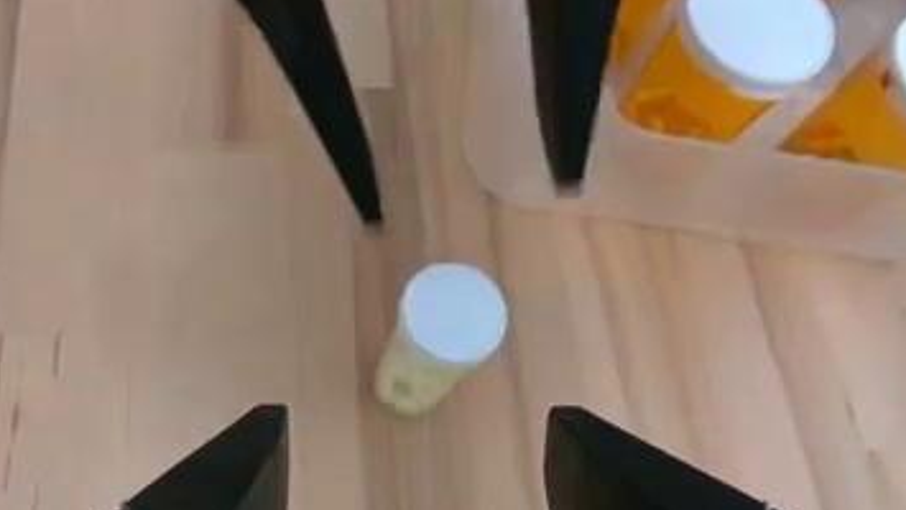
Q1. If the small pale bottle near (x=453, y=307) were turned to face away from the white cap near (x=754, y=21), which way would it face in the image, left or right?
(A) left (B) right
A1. (A)

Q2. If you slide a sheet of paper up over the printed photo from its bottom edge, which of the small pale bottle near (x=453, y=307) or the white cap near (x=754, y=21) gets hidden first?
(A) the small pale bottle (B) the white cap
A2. (A)

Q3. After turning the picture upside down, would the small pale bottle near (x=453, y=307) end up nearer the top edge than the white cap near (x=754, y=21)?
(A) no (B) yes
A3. (B)

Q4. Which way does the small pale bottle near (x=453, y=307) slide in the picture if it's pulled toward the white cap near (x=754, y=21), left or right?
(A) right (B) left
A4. (A)

